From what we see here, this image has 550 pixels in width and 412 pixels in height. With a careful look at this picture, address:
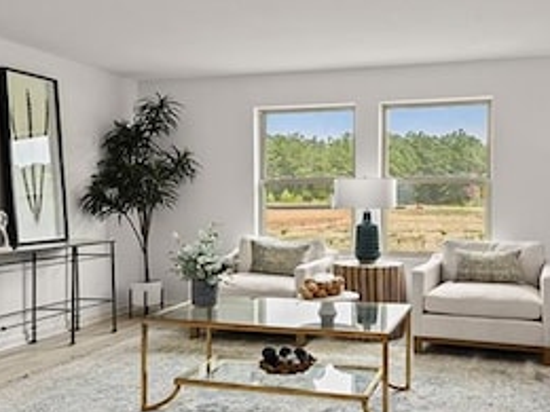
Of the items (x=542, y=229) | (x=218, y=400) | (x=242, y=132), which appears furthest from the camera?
(x=242, y=132)

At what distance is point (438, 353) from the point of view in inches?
181

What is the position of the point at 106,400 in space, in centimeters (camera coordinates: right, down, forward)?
(-91, 107, 365)

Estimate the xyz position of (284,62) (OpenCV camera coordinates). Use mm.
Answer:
(94, -1241, 5649)

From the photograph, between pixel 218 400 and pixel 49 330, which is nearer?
pixel 218 400

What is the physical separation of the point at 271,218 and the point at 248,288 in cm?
129

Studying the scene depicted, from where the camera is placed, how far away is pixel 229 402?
11.7 feet

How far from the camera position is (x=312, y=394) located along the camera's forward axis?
10.1 ft

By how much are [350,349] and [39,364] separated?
215 cm

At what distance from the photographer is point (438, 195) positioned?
226 inches

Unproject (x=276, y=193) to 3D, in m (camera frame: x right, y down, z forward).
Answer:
(0.02, -0.12, 6.35)

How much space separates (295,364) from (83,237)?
3237 mm

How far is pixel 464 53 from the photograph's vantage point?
5225mm

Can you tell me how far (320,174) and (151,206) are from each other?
1602mm

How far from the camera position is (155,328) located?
5.62m

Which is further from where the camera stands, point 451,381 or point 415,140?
point 415,140

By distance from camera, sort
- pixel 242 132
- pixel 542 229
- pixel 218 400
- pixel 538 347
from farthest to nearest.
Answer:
pixel 242 132
pixel 542 229
pixel 538 347
pixel 218 400

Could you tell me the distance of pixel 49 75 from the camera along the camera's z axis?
218 inches

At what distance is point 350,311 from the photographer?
3.58m

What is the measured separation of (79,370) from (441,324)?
2.45 m

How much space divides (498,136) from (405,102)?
86 cm

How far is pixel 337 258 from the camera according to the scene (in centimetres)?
574

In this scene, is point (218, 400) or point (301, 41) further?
point (301, 41)
